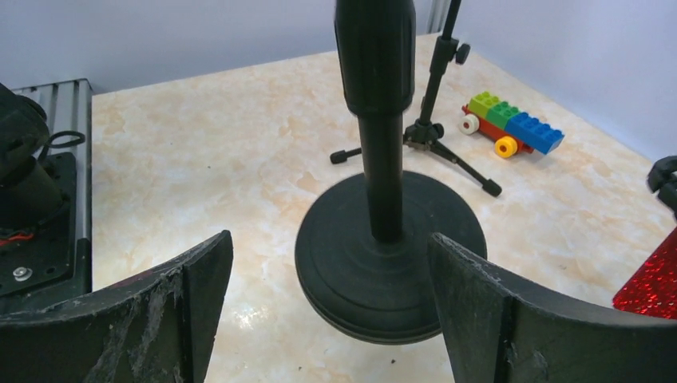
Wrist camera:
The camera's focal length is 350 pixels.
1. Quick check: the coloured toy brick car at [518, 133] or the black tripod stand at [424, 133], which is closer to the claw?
The black tripod stand
